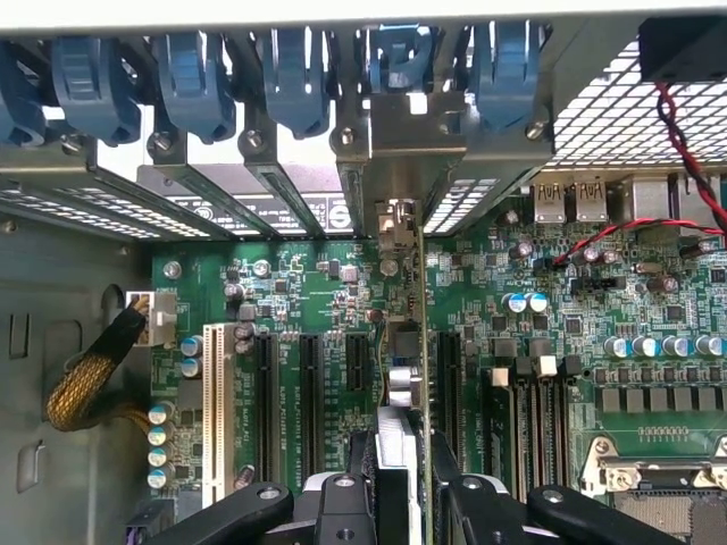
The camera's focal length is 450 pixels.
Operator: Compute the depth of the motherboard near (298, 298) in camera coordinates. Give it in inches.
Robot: About 8.1 inches
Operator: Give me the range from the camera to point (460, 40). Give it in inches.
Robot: About 3.4 inches
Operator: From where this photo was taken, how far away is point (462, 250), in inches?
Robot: About 8.1 inches
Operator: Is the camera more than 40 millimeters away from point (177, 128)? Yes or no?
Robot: Yes
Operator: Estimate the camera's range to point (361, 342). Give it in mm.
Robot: About 198 millimeters
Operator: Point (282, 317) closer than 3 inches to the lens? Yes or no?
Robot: No
